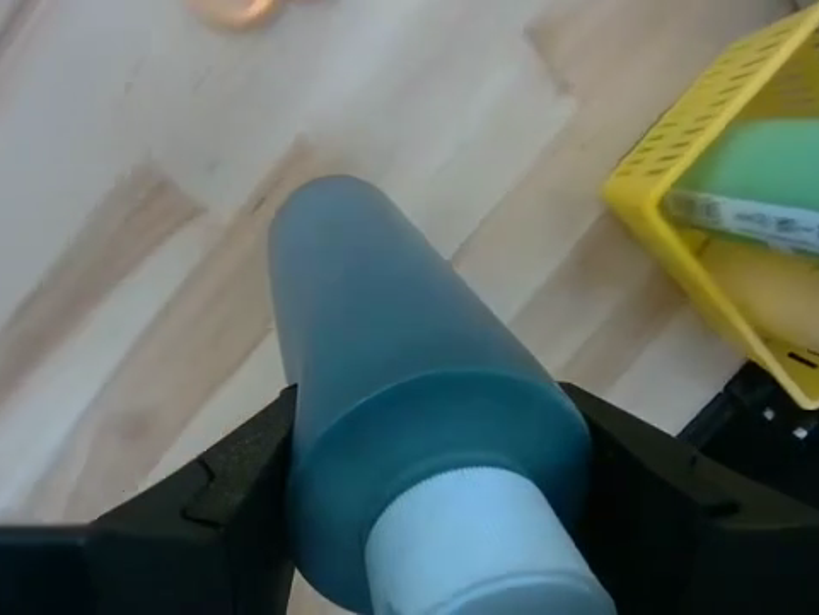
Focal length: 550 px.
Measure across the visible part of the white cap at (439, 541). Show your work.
True span ≈ 2.5 cm
Opposite edges: (367, 541), (570, 541)
Span in the image = 570 − 367 = 203 px
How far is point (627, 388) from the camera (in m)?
0.31
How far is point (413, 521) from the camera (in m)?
0.07
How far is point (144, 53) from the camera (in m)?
0.20
